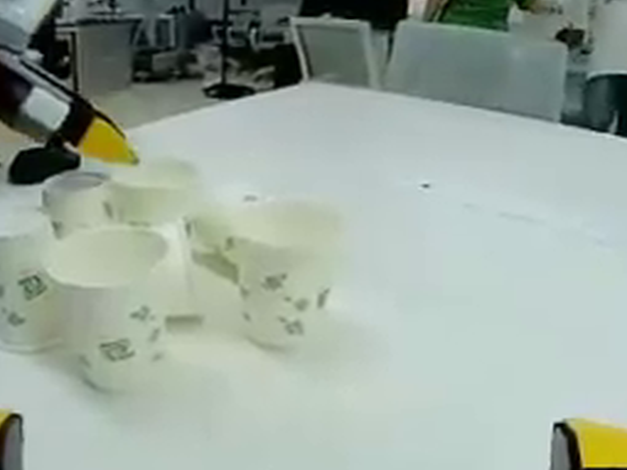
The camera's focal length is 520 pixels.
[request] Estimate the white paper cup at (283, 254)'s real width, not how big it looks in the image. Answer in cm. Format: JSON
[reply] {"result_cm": 6.1}
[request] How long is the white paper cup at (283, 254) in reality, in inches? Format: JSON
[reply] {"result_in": 3.9}
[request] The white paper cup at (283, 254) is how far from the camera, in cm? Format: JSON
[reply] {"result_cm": 30.2}
